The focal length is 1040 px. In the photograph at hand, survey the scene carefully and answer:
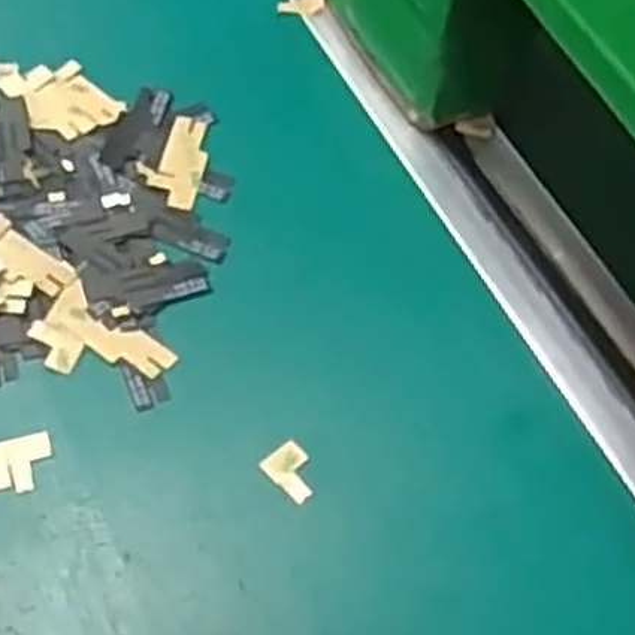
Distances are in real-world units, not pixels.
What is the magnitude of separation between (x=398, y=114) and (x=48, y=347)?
0.516 feet

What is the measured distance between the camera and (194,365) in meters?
0.339

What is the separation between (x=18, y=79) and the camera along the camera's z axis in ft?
1.276

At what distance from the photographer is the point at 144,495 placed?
0.325 meters

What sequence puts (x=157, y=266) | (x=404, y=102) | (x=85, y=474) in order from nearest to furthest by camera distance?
1. (x=85, y=474)
2. (x=157, y=266)
3. (x=404, y=102)

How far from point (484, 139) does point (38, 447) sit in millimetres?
195

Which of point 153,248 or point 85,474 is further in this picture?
point 153,248

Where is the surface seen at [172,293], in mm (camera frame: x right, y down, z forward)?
(-48, -8, 346)

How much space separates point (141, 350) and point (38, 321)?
35 millimetres

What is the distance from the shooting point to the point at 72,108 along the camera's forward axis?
0.385m

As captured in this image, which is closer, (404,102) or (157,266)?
(157,266)

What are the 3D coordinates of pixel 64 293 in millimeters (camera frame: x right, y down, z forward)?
(-83, -8, 342)

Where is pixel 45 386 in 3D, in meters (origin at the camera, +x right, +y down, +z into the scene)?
(-0.087, 0.022, 0.329)

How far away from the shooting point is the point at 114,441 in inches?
12.67

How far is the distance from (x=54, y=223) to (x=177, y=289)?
0.164 feet

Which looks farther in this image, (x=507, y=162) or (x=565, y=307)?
(x=507, y=162)

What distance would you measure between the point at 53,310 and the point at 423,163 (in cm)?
14.2

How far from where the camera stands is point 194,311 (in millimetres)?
346

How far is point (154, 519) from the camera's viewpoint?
328 millimetres

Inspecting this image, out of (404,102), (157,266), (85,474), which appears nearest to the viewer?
(85,474)

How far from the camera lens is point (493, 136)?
1.277ft

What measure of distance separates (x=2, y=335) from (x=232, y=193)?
0.314 feet

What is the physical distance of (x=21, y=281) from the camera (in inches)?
13.39
